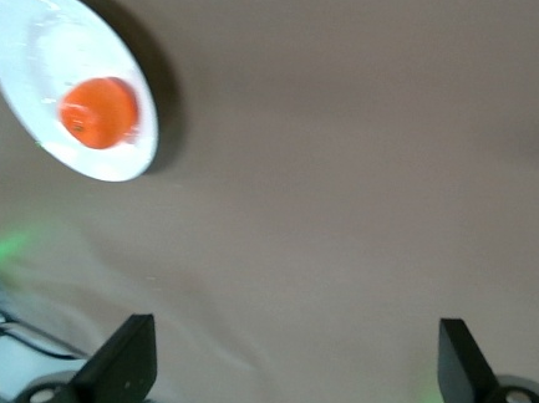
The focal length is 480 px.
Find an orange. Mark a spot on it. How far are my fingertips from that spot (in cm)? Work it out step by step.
Where the fingertips would meet: pixel (301, 329), depth: about 16.4 cm
Orange: pixel (98, 113), depth: about 48.2 cm
Ahead = object depth - fingertip depth = 48.2 - 16.4 = 31.8 cm
Right of the fingertips: about -22.4 cm
Down from the fingertips: about -10.0 cm
Distance = sqrt(ahead^2 + right^2 + down^2) = sqrt(31.8^2 + (-22.4)^2 + (-10.0)^2) = 40.2 cm
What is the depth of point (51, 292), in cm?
85.1
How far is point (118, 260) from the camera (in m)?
0.70
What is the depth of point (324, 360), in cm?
62.4
